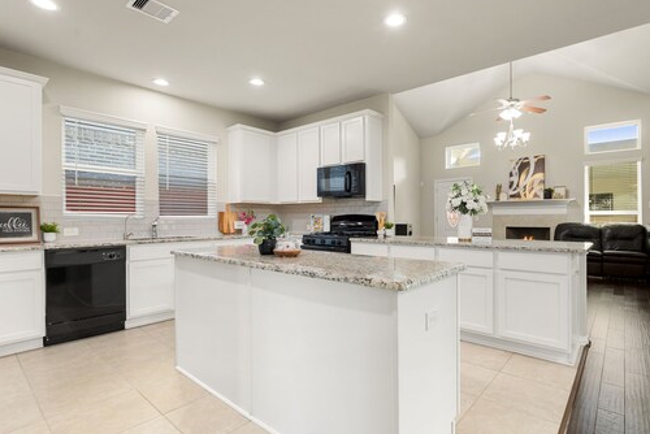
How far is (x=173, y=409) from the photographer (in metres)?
2.19

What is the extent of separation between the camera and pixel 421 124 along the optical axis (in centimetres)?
854

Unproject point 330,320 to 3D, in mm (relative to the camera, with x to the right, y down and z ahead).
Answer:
(32, 474, 1568)

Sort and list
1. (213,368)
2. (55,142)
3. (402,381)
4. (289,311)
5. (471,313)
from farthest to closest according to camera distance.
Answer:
(55,142) > (471,313) > (213,368) > (289,311) > (402,381)

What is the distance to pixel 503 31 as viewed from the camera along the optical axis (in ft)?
10.0

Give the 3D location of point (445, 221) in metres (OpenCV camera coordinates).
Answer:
(3.16, 0.12, 8.76)

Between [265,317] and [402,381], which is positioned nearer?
[402,381]

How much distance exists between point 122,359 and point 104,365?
5.6 inches

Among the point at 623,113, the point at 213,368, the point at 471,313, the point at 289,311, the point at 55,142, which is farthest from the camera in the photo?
the point at 623,113

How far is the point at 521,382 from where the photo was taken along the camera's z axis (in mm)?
2348

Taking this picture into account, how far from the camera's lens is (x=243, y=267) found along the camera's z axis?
6.77ft

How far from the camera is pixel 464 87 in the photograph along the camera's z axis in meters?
7.33

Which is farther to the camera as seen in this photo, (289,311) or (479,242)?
(479,242)

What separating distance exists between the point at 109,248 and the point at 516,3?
436cm

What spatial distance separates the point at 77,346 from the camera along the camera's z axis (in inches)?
133

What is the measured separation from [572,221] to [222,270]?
7583 millimetres

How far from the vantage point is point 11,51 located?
3.66 meters

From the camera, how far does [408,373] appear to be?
1389 mm

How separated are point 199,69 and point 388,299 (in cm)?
372

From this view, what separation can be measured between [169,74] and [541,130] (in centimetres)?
745

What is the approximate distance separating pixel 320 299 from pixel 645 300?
525 cm

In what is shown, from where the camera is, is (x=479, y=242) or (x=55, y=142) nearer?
(x=479, y=242)

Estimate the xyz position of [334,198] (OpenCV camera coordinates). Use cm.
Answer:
(16, -27, 494)
